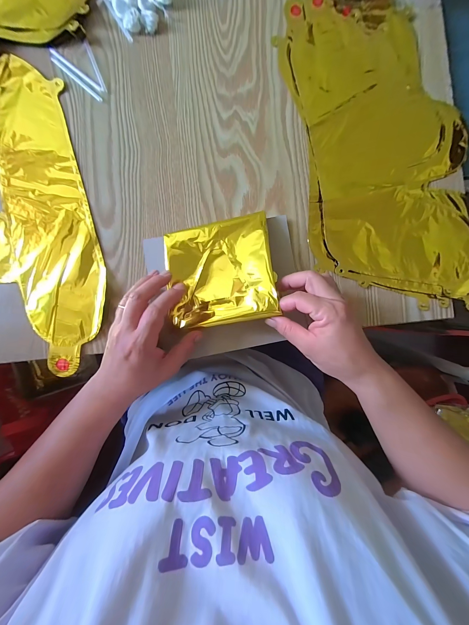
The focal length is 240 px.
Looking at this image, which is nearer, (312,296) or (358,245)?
(312,296)

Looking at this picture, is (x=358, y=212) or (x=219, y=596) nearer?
(x=219, y=596)

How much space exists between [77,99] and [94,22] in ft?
0.360

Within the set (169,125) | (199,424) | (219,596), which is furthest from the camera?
(169,125)

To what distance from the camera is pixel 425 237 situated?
334 millimetres

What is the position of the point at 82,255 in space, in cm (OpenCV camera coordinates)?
(-19.9, -7.4, 30.7)

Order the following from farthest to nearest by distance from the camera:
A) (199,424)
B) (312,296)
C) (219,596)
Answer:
(199,424), (312,296), (219,596)

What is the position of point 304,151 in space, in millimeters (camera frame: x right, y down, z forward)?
(98, -225, 329)

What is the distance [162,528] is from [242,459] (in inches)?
2.86

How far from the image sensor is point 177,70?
0.326 m

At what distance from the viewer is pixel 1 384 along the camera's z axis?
2.273 ft

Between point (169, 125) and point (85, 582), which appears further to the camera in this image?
point (169, 125)

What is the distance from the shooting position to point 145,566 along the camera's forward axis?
0.475ft

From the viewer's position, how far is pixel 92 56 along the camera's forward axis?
32.0 cm

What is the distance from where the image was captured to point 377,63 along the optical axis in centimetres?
33.7

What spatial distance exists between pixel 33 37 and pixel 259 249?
1.370 ft

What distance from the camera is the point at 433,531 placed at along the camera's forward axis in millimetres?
189

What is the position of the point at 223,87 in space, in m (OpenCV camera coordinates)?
(-0.015, -0.315, 0.329)

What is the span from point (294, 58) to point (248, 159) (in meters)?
0.165

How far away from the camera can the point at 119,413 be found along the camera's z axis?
0.893 ft

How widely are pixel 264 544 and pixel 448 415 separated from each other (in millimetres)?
735

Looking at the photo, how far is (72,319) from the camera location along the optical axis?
0.297 metres

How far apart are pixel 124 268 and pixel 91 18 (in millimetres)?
345
